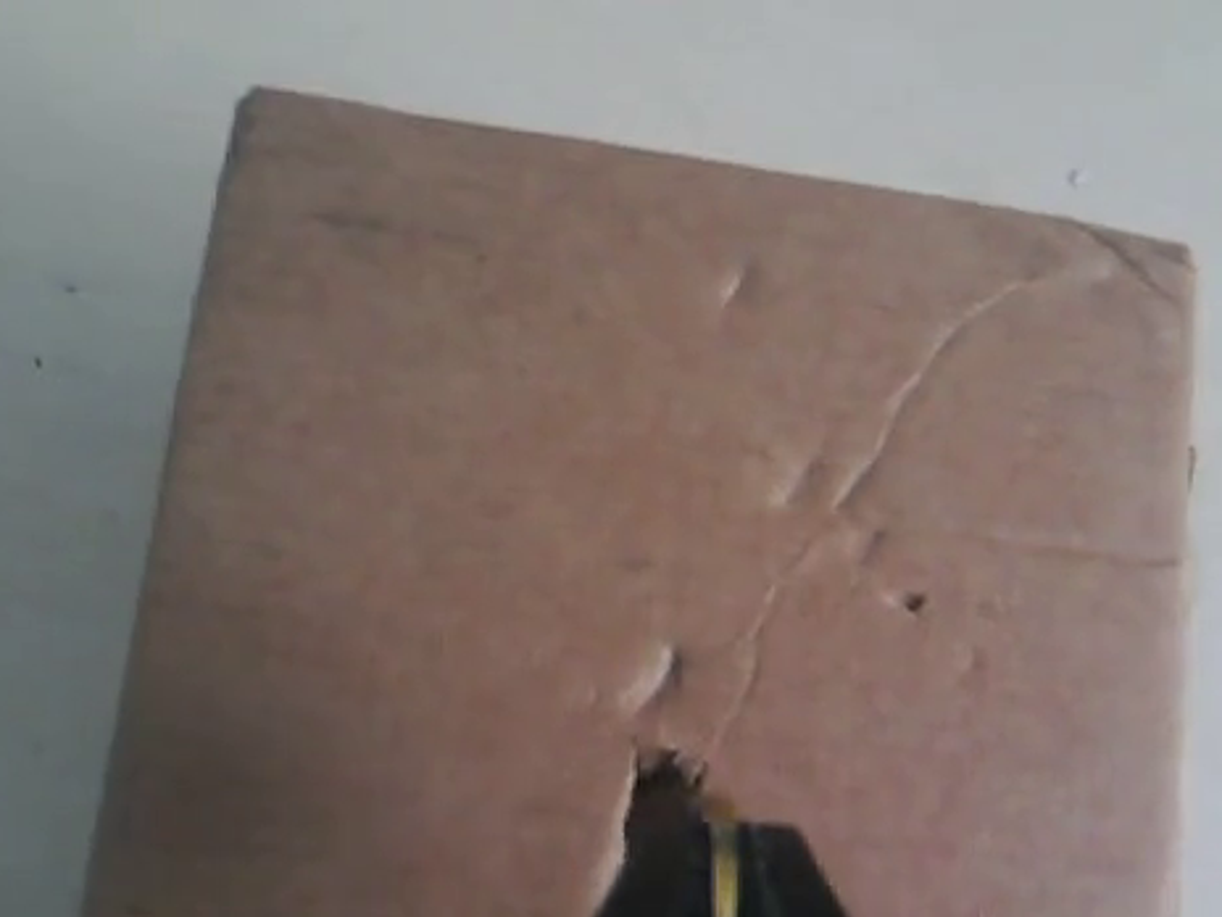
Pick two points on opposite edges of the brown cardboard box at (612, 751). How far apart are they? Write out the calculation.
True span: about 13.1 cm
Endpoints: (130, 674), (1170, 841)
Span in the image = sqrt((1170 - 130)^2 + (841 - 674)^2) = 1053 px
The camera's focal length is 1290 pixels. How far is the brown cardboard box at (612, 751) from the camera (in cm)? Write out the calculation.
Distance = focal length * true span / span in the image = 1290 * 13.1 / 1053 = 16.0 cm
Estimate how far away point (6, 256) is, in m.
0.263
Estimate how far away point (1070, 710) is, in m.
0.170
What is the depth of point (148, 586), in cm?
15.6
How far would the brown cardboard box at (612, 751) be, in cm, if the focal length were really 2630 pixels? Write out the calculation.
Distance = focal length * true span / span in the image = 2630 * 13.1 / 1053 = 32.7 cm
